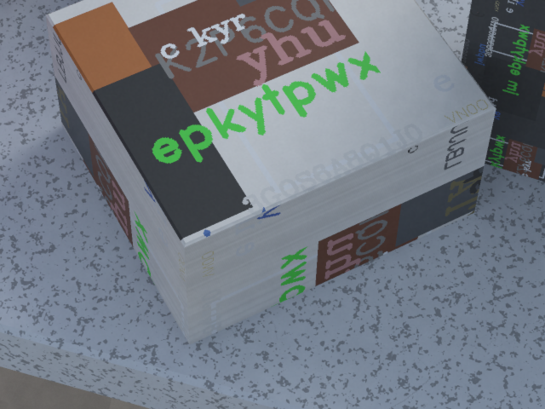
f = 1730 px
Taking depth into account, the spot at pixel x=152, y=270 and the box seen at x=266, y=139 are 0.066 meters apart.
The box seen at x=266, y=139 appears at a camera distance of 0.530 meters.
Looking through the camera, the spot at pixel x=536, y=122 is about 0.572 meters away.
